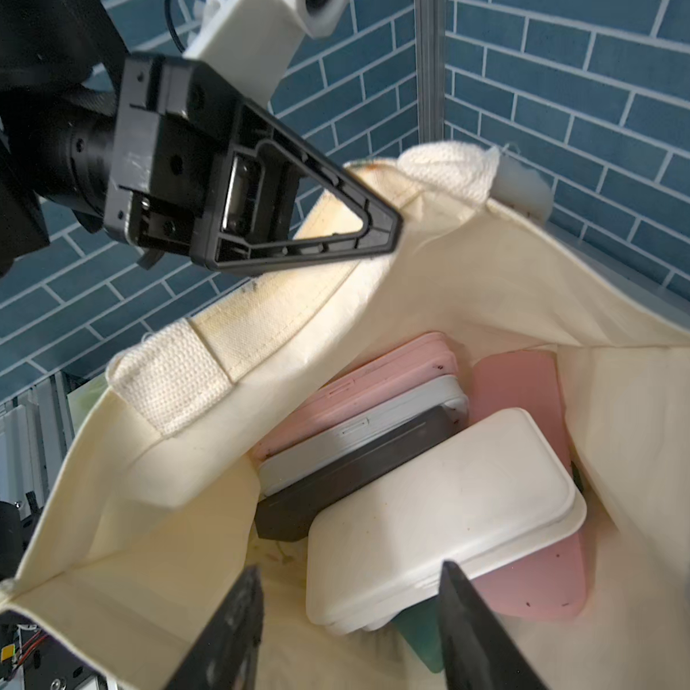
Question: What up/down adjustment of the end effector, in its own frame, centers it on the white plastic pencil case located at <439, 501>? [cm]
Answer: Down 11.4 centimeters

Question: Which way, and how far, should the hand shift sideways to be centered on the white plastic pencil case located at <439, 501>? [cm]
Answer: Right 6.8 centimeters

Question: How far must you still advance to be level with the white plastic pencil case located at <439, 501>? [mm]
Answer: About 134 millimeters

